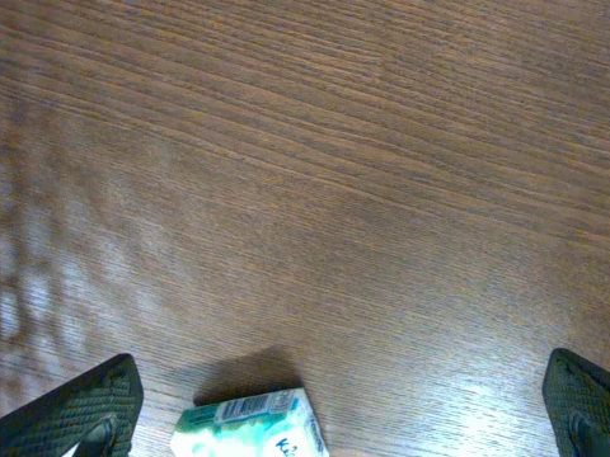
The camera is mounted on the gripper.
lateral move to align with the green tissue pack located at x=261, y=425 (millimeters; use signs: + is right): -42
jaw tips to the green tissue pack located at x=261, y=425 forward along the gripper's axis (millimeters): 74
vertical aim offset for the green tissue pack located at x=261, y=425, gripper frame (millimeters; count up as positive): -112
